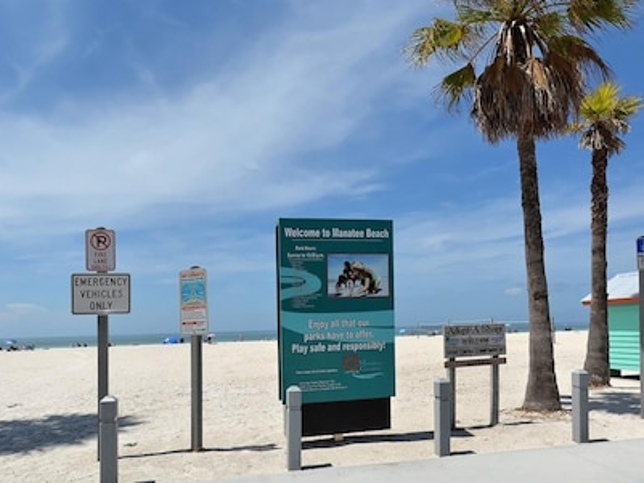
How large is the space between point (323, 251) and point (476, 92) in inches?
181

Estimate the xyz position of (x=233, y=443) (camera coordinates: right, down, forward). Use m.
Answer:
(-1.29, 2.96, 9.35)

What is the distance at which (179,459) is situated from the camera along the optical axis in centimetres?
839

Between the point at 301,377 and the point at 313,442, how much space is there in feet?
3.11

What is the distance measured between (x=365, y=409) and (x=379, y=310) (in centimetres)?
148

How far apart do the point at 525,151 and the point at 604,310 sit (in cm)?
536

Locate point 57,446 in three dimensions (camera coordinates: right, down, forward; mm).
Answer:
(-3994, 3098, 9714)

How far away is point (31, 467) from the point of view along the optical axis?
8406 millimetres

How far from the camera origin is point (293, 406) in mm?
7535

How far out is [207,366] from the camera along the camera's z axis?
24.4 metres

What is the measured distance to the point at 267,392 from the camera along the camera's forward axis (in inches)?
620

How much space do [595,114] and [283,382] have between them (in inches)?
406

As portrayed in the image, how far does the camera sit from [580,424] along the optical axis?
857cm

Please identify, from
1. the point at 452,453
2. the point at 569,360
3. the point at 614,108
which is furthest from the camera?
the point at 569,360

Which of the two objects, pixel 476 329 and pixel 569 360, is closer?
pixel 476 329

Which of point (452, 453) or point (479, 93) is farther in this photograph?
point (479, 93)

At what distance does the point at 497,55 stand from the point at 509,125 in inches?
50.8

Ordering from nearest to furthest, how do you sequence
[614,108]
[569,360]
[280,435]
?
[280,435] → [614,108] → [569,360]

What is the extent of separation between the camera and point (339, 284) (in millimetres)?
9335

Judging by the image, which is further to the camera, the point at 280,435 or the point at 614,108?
the point at 614,108

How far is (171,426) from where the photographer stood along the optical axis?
1125cm

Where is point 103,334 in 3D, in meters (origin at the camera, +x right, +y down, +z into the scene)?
(-3.00, 1.28, 8.80)

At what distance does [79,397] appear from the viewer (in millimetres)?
16112
